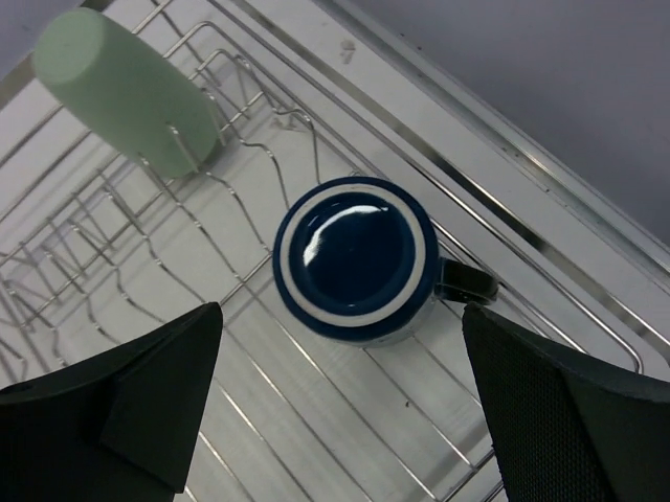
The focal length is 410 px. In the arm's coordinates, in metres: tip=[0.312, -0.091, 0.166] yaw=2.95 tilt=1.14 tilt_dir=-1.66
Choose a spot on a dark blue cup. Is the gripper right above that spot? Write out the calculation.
Dark blue cup: at (355, 256)
Where the gripper would land: (360, 318)
Error right in the picture ≈ -0.003 m
Error up in the picture ≈ 0.030 m
Picture right, in the arm's axes = (cos(yaw), sin(yaw)) = (cos(2.95), sin(2.95)) = (-0.982, 0.190)
Picture up, in the arm's axes = (-sin(yaw), cos(yaw)) = (-0.190, -0.982)
Move = error right × picture right + error up × picture up = -0.003 × (-0.982, 0.190) + 0.030 × (-0.190, -0.982) = (-0.003, -0.030) m
New position = tip + move = (0.312, -0.091) + (-0.003, -0.030) = (0.309, -0.121) m
Length of the move = √((-0.003)² + (-0.030)²) = 0.030 m
Lined up (within 0.02 m)? 0.030 ≥ 0.02, so no
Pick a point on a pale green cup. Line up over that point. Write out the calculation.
Pale green cup: at (127, 88)
Where the gripper would land: (360, 318)
Error right in the picture ≈ -0.143 m
Error up in the picture ≈ 0.142 m
Picture right, in the arm's axes = (cos(yaw), sin(yaw)) = (cos(2.95), sin(2.95)) = (-0.982, 0.190)
Picture up, in the arm's axes = (-sin(yaw), cos(yaw)) = (-0.190, -0.982)
Move = error right × picture right + error up × picture up = -0.143 × (-0.982, 0.190) + 0.142 × (-0.190, -0.982) = (0.113, -0.167) m
New position = tip + move = (0.312, -0.091) + (0.113, -0.167) = (0.425, -0.258) m
Length of the move = √(0.113² + (-0.167)²) = 0.202 m
Lined up before moving (within 0.02 m)? 0.202 ≥ 0.02, so no
